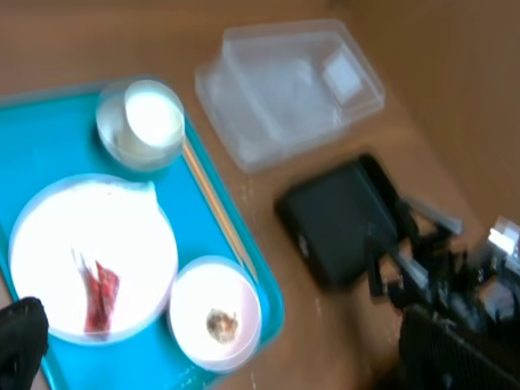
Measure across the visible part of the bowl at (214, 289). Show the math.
True size ≈ 11.6 cm
Edges: (169, 314), (261, 314)
Size in the image = 261 − 169 = 92 px
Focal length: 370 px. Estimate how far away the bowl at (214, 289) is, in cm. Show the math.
Depth = focal length × true size ÷ size in the image = 370 × 11.6 ÷ 92 = 46.7 cm
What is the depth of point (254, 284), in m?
0.53
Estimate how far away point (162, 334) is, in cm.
44.4
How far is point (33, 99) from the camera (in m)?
0.49
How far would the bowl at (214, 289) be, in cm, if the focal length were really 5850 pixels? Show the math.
Depth = focal length × true size ÷ size in the image = 5850 × 11.6 ÷ 92 = 737.6 cm
